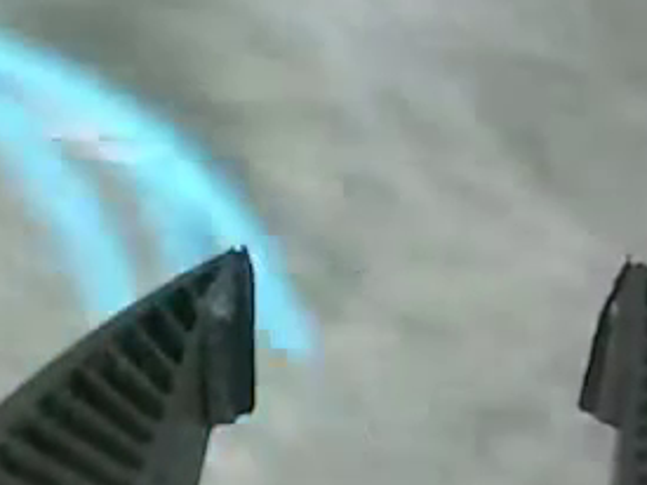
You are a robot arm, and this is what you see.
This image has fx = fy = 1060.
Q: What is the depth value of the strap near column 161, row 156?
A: approximately 7.8 inches
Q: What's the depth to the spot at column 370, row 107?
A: approximately 7.8 inches
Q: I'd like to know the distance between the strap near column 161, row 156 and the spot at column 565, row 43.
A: approximately 3.1 inches
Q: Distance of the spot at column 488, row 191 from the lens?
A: approximately 8.0 inches
